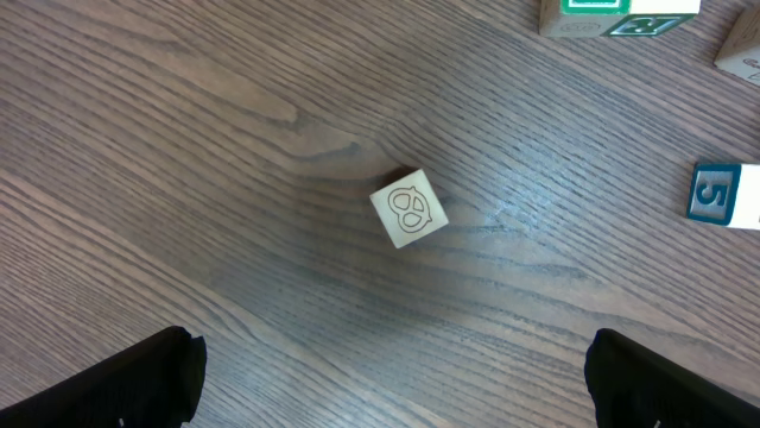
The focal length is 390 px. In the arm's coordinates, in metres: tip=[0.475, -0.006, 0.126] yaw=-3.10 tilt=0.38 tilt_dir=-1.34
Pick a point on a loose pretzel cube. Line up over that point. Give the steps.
Loose pretzel cube: at (410, 209)
Where the gripper would land: (395, 254)
Gap right in the picture ≈ 0.007 m
Gap up in the picture ≈ 0.028 m
Picture right, in the arm's axes = (cos(yaw), sin(yaw)) = (cos(-3.10), sin(-3.10)) = (-0.999, -0.042)
Picture up, in the arm's axes = (-sin(yaw), cos(yaw)) = (0.042, -0.999)
Move = gap right * picture right + gap up * picture up = 0.007 * (-0.999, -0.042) + 0.028 * (0.042, -0.999) = (-0.006, -0.028) m
Target = tip + move = (0.475, -0.006) + (-0.006, -0.028) = (0.469, -0.034) m
Distance to move = sqrt((-0.006)^2 + (-0.028)^2) = 0.029 m
Lined up before the move (within 0.02 m)? 0.029 >= 0.02, so no
